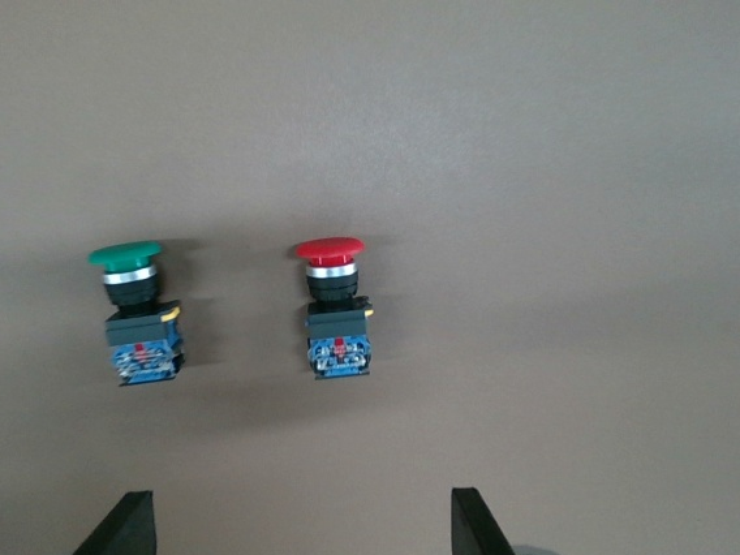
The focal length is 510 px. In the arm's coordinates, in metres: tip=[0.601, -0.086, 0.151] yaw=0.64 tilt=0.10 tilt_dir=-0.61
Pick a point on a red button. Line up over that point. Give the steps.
Red button: at (338, 250)
Where the gripper would land: (308, 366)
Error right in the image ~ 0.018 m
Error up in the image ~ 0.068 m
Image right, in the arm's axes = (cos(yaw), sin(yaw)) = (cos(0.64), sin(0.64)) = (0.802, 0.597)
Image up, in the arm's axes = (-sin(yaw), cos(yaw)) = (-0.597, 0.802)
Move = error right * image right + error up * image up = 0.018 * (0.802, 0.597) + 0.068 * (-0.597, 0.802) = (-0.026, 0.065) m
Goal = tip + move = (0.601, -0.086) + (-0.026, 0.065) = (0.575, -0.021) m
Length of the move = sqrt((-0.026)**2 + 0.065**2) = 0.070 m
Lined up already (within 0.02 m)? 0.070 >= 0.02, so no
